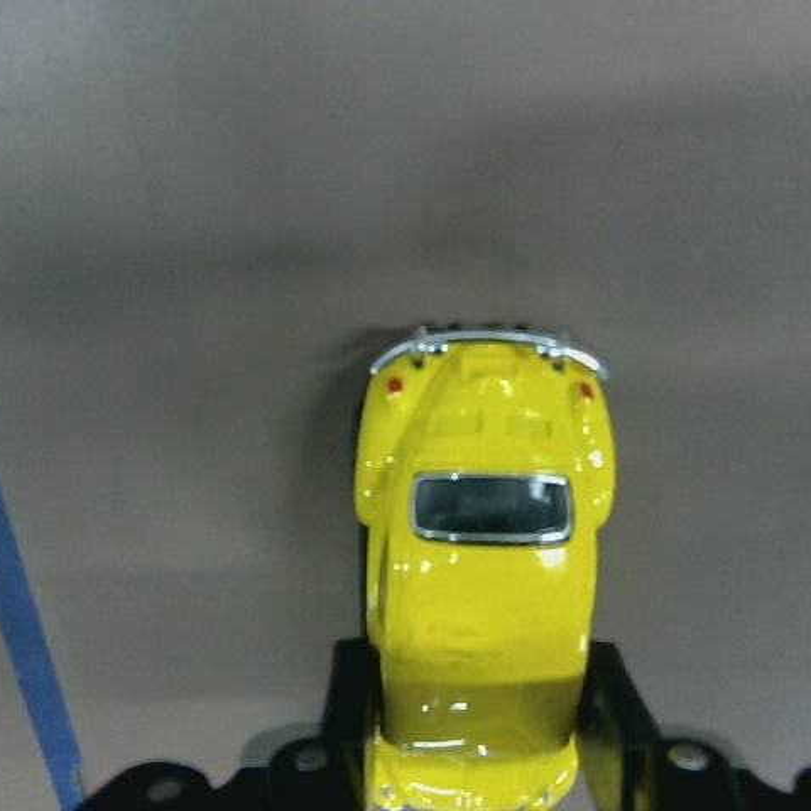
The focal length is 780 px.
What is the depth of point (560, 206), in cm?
13.9
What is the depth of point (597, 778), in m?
0.13
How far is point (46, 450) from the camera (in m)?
0.16
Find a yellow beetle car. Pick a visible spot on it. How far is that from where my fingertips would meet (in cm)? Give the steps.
Where the fingertips would meet: at (472, 688), depth ~ 16.0 cm
Yellow beetle car: at (484, 457), depth ~ 13.2 cm
Forward = object depth - fingertip depth = 13.2 - 16.0 = -2.8 cm
Right of the fingertips ~ 0.0 cm
Down from the fingertips ~ -5.0 cm
Straight-line distance = sqrt(forward**2 + right**2 + down**2) = sqrt((-2.8)**2 + 0.0**2 + (-5.0)**2) = 5.7 cm
